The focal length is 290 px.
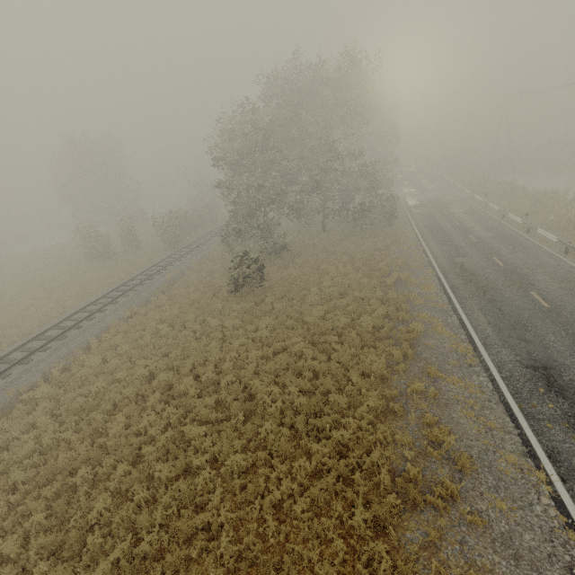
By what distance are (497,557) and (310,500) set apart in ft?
13.6

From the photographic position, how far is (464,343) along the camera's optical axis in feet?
40.2

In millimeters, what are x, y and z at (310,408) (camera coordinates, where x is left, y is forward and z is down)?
(-790, 9914, 4167)

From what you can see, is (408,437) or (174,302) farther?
(174,302)

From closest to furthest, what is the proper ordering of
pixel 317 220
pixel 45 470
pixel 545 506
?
pixel 545 506 < pixel 45 470 < pixel 317 220

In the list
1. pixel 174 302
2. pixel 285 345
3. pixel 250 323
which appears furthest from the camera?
pixel 174 302

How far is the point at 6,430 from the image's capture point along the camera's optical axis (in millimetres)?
11586

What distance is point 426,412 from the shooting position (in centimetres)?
952

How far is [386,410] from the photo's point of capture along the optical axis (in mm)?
9953

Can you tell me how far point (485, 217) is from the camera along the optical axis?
27500mm

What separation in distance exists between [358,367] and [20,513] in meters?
11.9

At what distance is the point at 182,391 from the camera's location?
39.6 feet

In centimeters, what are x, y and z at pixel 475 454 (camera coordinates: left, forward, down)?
(-530, 810, 470)

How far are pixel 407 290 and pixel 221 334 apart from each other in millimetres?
11066

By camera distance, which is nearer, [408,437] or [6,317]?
[408,437]

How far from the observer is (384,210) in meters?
30.4

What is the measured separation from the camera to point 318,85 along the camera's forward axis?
901 inches

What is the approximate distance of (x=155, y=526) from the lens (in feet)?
23.5

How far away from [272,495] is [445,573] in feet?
13.9

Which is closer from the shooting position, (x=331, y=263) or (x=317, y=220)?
(x=331, y=263)

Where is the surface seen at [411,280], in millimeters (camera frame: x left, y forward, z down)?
(-7714, 17953, -421)
